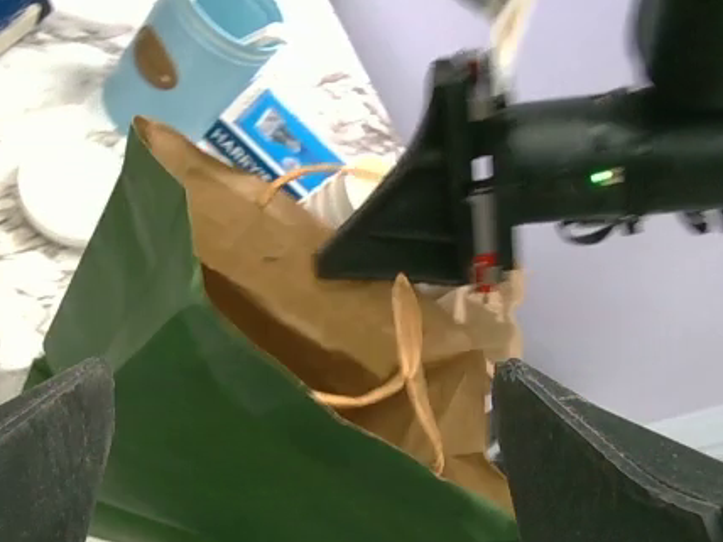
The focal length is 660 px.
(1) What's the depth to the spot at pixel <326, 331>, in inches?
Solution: About 13.9 inches.
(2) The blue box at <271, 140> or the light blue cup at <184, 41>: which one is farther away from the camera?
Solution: The blue box.
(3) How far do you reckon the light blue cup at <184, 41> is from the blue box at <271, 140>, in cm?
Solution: About 18.0 centimetres.
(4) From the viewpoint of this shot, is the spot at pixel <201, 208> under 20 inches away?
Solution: Yes.
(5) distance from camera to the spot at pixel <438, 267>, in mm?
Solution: About 333 millimetres.
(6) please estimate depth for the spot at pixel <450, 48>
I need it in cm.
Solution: About 93.2 centimetres.
